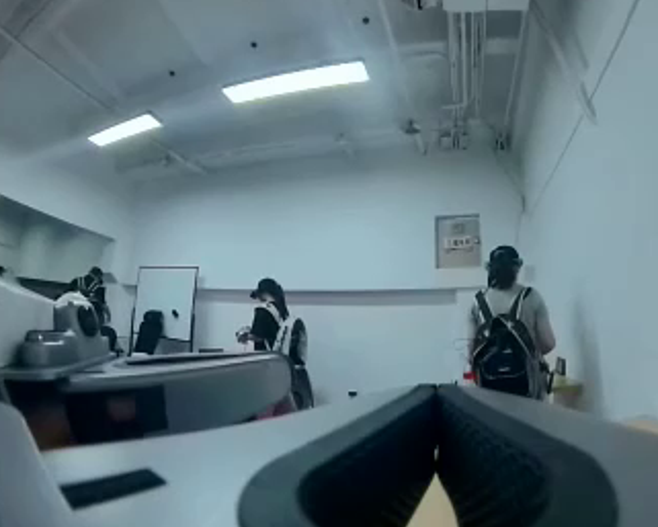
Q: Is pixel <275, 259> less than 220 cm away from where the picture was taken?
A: No
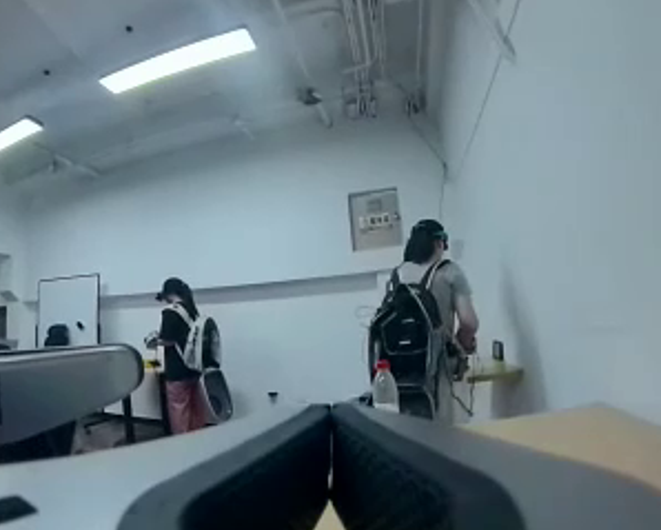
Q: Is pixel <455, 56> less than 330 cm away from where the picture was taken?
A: Yes
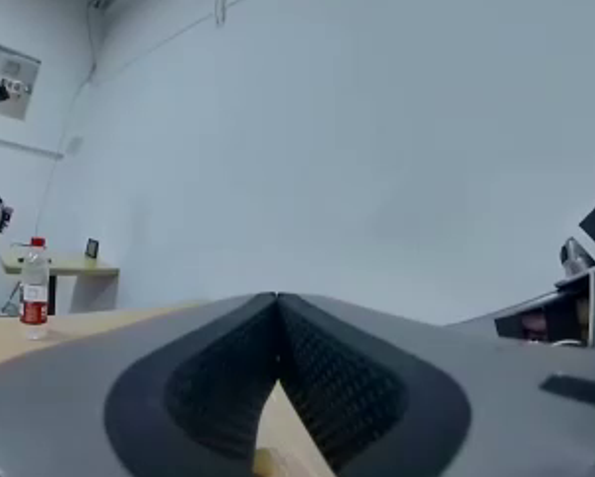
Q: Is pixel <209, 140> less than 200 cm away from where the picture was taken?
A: Yes
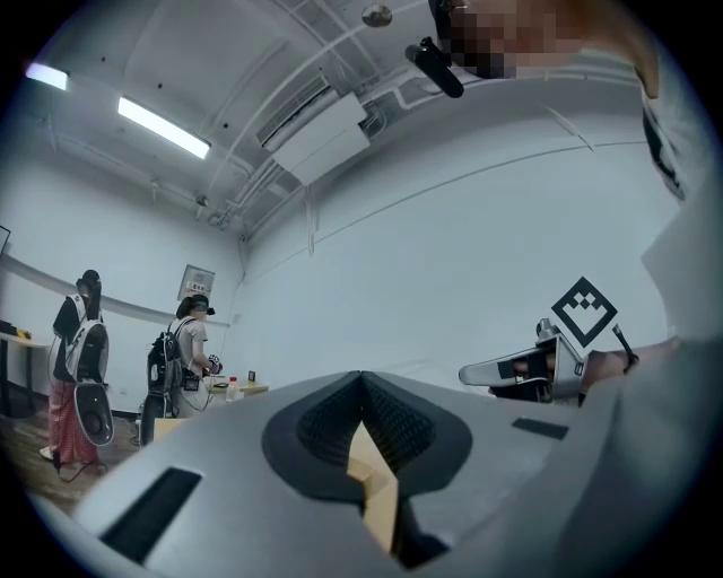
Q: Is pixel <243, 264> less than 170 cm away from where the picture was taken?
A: No
